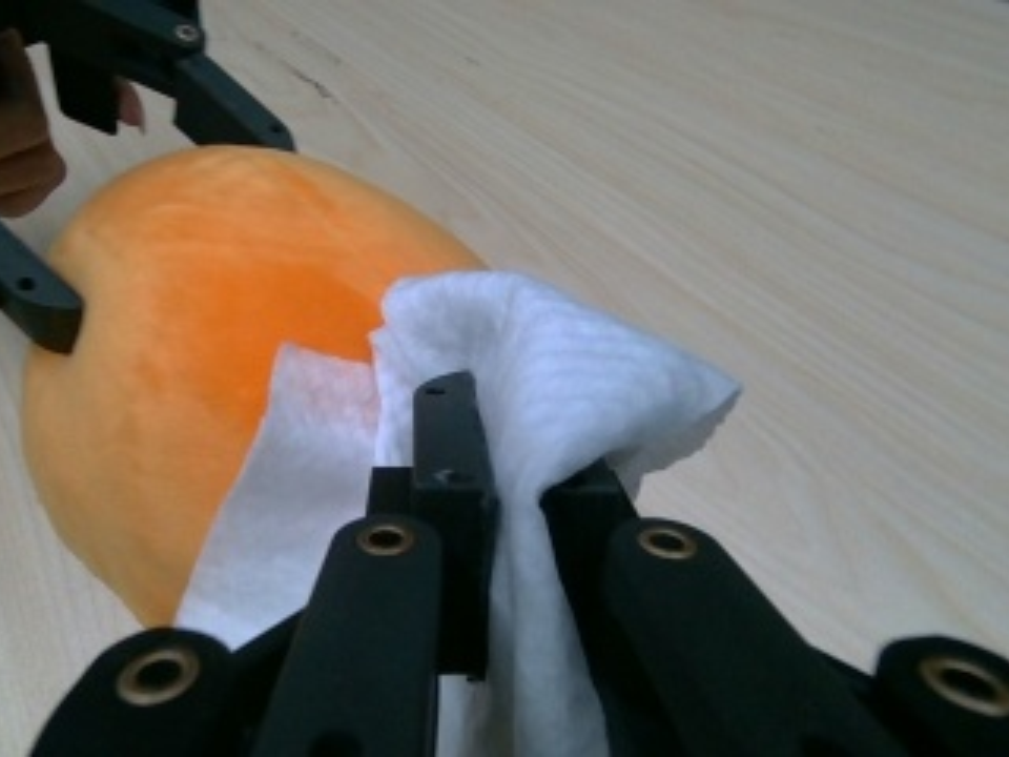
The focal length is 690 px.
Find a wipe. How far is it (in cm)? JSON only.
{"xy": [591, 389], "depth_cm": 8.9}
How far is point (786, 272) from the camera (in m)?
0.262
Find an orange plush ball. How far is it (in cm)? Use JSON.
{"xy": [238, 250], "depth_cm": 13.0}
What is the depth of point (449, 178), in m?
0.318
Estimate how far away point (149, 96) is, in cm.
38.6
